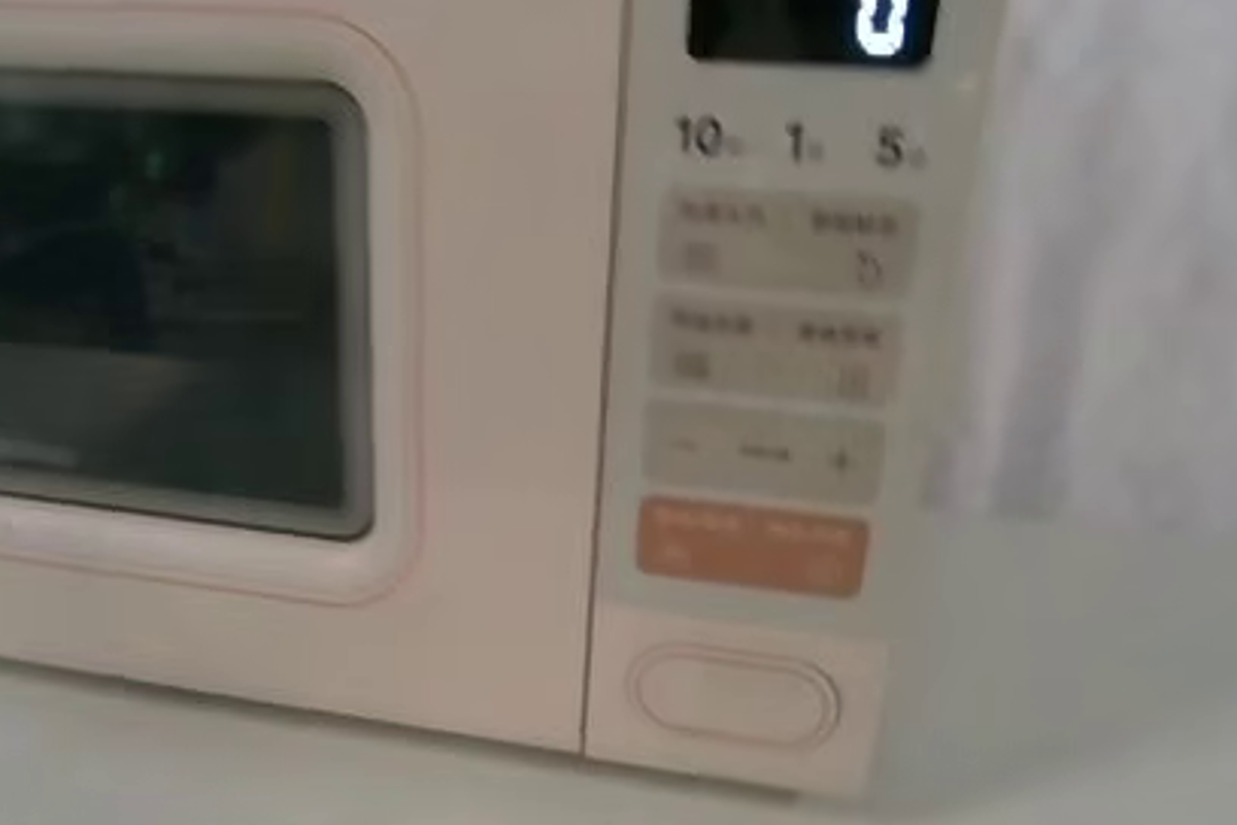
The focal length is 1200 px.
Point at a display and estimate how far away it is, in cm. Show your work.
Pixel: (795, 7)
Opposite edges: (689, 6), (935, 11)
Size in the image = √((935 - 689)² + (11 - 6)²) = 246 px
True size ≈ 5.1 cm
Distance = focal length · true size / size in the image = 1200 · 5.1 / 246 = 24.9 cm
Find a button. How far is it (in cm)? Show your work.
Pixel: (717, 696)
Opposite edges: (631, 683), (839, 709)
Size in the image = √((839 - 631)² + (709 - 683)²) = 210 px
True size ≈ 5.6 cm
Distance = focal length · true size / size in the image = 1200 · 5.6 / 210 = 32.0 cm
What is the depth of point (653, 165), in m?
0.274
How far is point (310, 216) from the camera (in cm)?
30.5
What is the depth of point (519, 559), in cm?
32.5
